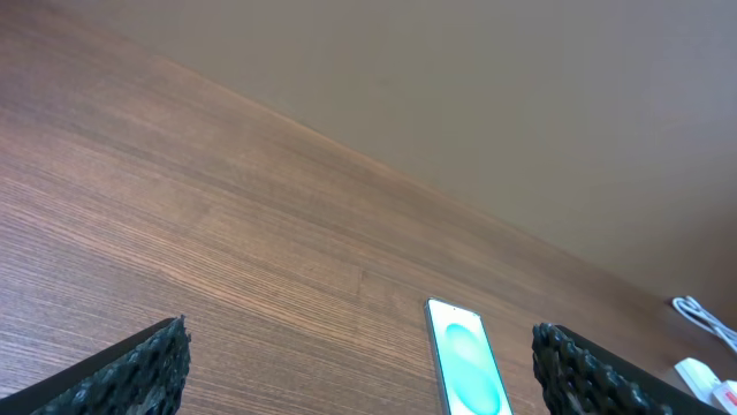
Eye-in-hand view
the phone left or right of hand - Right.
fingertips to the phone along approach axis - 16 cm.
